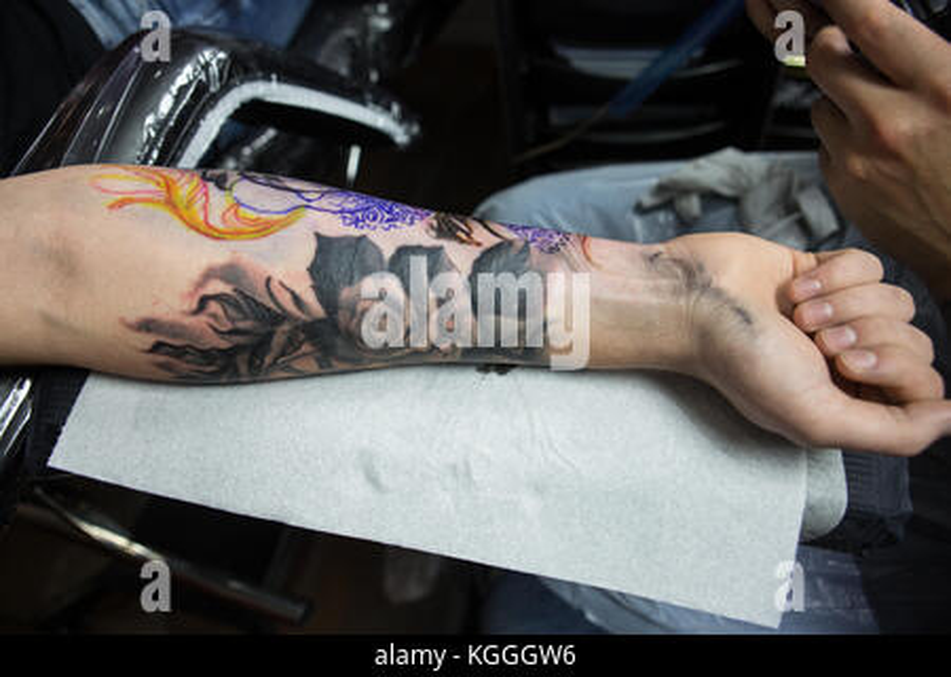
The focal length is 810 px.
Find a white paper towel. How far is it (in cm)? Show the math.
Location: (476, 468)
Edges: (70, 417), (799, 513)
Apparent span = √((799 - 70)² + (513 - 417)²) = 735 px
Real span ≈ 32.0 cm
Depth = focal length × real span / apparent span = 810 × 32.0 / 735 = 35.3 cm
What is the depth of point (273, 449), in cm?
35.7
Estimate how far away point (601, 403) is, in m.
0.365
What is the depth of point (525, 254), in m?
0.363
